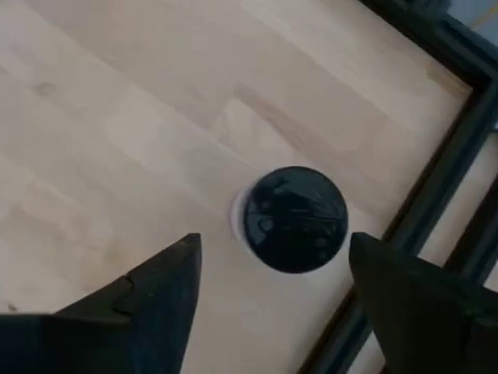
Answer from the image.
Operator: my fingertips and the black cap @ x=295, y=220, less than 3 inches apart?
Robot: Yep.
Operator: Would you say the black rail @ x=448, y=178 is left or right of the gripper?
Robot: Looks like right.
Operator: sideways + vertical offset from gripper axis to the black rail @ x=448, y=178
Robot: The gripper should go 14.5 centimeters right and 2.6 centimeters down.
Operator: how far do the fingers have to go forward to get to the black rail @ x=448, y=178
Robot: Approx. 14.5 centimeters.
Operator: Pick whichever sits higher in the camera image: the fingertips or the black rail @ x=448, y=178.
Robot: In the camera image, the black rail @ x=448, y=178 appears higher than the fingertips.
